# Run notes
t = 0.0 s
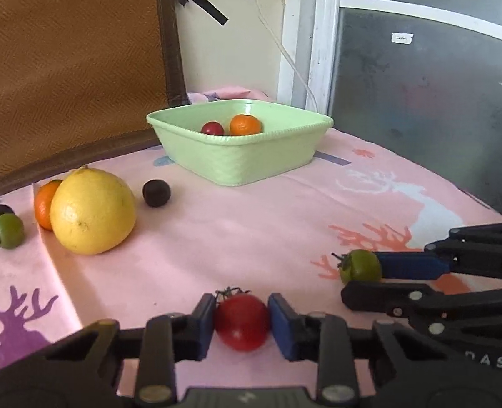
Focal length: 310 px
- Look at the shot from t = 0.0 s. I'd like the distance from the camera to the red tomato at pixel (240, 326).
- approximately 12.8 cm
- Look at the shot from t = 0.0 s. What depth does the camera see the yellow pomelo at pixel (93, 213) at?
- approximately 17.6 cm
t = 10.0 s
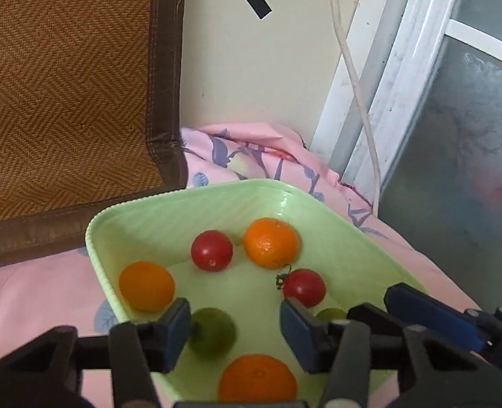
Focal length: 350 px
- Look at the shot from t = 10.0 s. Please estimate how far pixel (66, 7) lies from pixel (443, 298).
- approximately 40.6 cm
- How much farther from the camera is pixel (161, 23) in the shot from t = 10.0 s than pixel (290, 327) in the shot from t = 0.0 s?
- 15.5 cm
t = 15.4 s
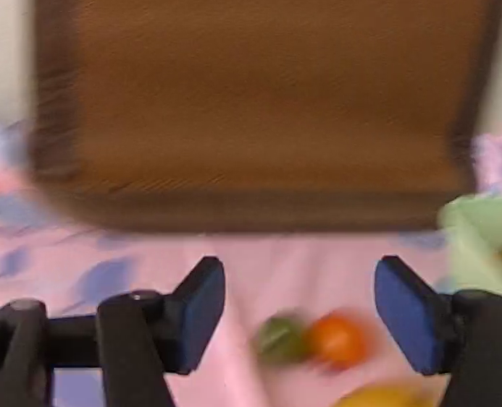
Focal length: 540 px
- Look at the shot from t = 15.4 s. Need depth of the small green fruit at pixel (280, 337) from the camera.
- approximately 26.0 cm
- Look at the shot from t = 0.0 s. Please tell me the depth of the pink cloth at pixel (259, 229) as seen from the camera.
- approximately 23.5 cm
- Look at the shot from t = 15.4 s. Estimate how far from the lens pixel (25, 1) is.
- approximately 33.5 cm
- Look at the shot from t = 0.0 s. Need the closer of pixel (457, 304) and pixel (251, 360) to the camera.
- pixel (457, 304)
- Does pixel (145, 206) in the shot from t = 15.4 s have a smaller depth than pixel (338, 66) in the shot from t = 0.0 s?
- yes
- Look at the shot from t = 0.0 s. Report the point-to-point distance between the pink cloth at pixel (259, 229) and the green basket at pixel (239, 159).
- approximately 7.1 cm
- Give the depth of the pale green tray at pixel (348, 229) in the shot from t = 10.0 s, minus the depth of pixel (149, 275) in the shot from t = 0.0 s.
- 6.1 cm
